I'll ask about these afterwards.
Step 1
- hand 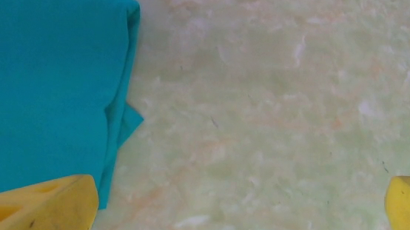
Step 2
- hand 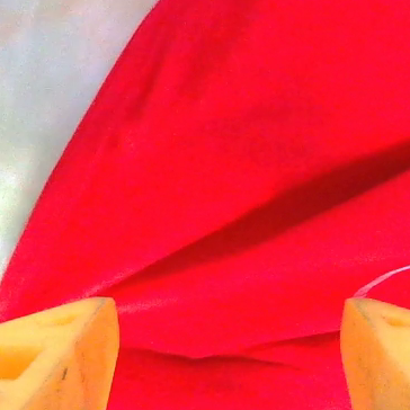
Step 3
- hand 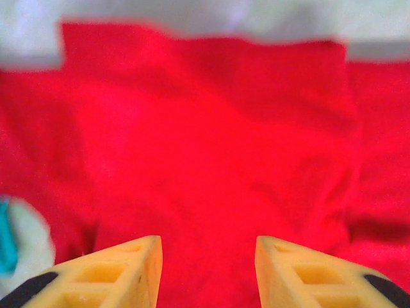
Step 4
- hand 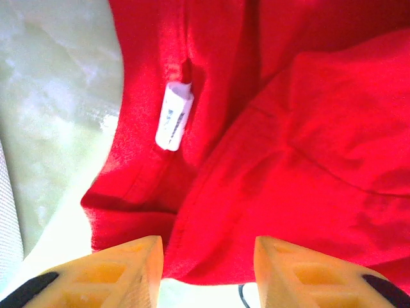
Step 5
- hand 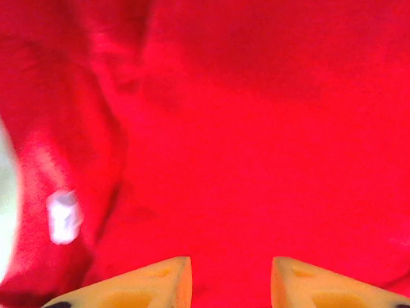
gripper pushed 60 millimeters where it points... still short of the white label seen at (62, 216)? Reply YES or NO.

NO

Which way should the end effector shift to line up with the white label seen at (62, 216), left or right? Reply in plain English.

The white label seen at (62, 216) lies to the gripper's left.

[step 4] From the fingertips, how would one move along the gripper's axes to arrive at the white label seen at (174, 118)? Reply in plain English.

The hand-frame displacement from the fingertips to the white label seen at (174, 118) is 16 millimeters left, 31 millimeters up and 38 millimeters forward.

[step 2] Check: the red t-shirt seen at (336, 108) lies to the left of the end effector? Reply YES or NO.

NO

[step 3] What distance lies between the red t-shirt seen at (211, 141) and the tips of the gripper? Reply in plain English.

The red t-shirt seen at (211, 141) lies roughly 69 millimeters from the fingertips.

